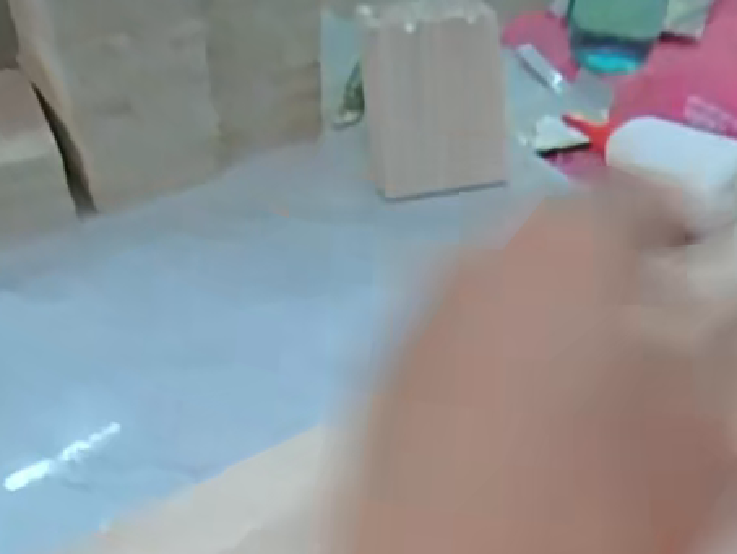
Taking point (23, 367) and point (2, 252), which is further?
point (2, 252)

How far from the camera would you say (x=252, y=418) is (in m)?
0.503

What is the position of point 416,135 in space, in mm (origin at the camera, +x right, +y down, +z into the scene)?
(35, -103, 710)

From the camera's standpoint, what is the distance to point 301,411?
1.694 feet

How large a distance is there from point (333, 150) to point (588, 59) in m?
0.283

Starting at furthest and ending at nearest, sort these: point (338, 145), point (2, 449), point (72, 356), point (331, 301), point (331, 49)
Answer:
point (331, 49) → point (338, 145) → point (331, 301) → point (72, 356) → point (2, 449)

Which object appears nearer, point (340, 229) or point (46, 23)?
point (46, 23)

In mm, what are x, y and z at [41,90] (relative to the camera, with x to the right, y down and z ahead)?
(-210, -120, 619)

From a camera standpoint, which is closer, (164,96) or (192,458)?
(192,458)

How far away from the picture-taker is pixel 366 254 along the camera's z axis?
0.593m

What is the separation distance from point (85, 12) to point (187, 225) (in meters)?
0.138

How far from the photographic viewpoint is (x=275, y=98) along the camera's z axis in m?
0.642

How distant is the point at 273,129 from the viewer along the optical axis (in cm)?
65.7

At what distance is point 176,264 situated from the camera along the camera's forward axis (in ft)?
1.888

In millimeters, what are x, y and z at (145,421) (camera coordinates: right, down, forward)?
(-114, 74, 488)

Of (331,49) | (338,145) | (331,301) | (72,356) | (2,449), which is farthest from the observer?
(331,49)

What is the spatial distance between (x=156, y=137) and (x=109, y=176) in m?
0.039

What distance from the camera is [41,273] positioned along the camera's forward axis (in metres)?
0.558

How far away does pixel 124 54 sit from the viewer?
1.853ft

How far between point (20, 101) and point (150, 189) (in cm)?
10.1

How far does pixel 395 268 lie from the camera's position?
579mm

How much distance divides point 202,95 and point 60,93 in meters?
0.086

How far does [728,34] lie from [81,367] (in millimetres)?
625
